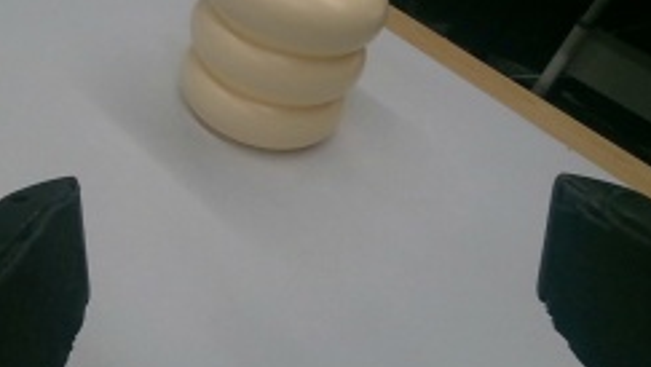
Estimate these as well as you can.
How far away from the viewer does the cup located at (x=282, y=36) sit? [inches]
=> ~11.2 inches
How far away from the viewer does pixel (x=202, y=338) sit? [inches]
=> ~9.3 inches
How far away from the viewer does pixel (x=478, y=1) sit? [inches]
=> ~83.7 inches
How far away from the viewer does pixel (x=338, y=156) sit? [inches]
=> ~14.1 inches
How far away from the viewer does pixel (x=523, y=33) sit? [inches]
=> ~81.9 inches
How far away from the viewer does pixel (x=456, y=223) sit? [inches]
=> ~13.8 inches
